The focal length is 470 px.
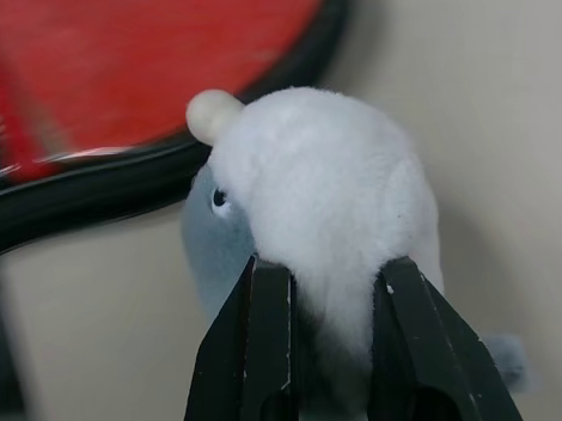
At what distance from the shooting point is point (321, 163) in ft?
0.28

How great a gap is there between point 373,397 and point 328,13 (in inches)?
5.82

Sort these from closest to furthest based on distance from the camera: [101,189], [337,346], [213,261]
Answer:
1. [337,346]
2. [213,261]
3. [101,189]

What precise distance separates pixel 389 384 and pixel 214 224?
0.05 meters

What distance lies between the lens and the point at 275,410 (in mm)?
60

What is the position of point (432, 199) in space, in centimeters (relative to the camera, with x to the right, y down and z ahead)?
(3.0, -0.2, 9.4)

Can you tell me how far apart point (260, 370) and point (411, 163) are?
5.1cm

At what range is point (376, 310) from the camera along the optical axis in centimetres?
7.7

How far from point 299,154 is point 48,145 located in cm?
11.6

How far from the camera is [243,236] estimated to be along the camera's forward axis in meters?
0.10

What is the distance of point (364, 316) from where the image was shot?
7.8 cm

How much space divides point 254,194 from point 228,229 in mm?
14

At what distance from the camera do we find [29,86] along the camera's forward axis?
0.575 ft

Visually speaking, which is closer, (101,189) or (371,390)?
(371,390)

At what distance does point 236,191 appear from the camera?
0.09m

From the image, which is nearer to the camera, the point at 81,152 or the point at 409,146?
the point at 409,146

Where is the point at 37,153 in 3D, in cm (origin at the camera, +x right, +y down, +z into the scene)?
(-8.6, -2.0, 16.3)

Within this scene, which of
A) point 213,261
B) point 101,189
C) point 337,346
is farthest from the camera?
point 101,189

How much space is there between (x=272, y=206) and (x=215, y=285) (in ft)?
0.11

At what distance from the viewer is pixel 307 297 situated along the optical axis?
7.7 cm

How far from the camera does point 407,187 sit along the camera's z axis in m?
0.09

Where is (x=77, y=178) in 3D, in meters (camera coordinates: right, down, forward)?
(-0.071, -0.011, 0.160)
